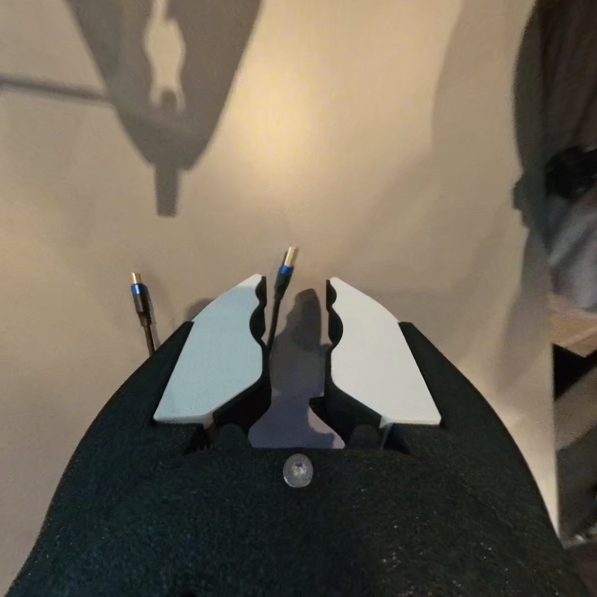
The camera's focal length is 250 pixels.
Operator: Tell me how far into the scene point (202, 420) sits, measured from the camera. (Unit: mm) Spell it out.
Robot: Sixty-one millimetres.
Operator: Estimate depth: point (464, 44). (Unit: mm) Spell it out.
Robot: One hundred fifty-eight millimetres.
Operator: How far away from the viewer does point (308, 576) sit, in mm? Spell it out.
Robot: Thirty-seven millimetres.
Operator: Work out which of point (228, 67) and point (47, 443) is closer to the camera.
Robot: Point (228, 67).
